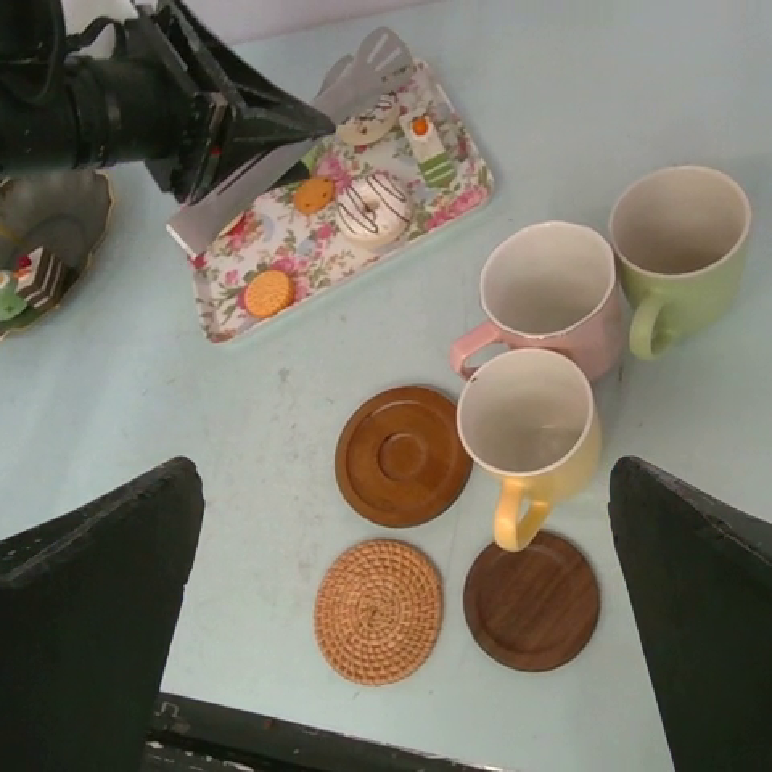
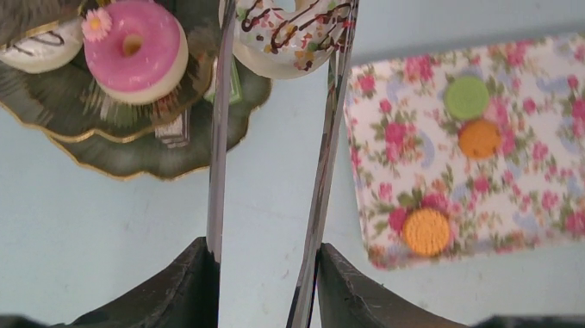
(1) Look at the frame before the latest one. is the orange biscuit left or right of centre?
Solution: left
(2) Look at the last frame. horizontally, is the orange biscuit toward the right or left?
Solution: right
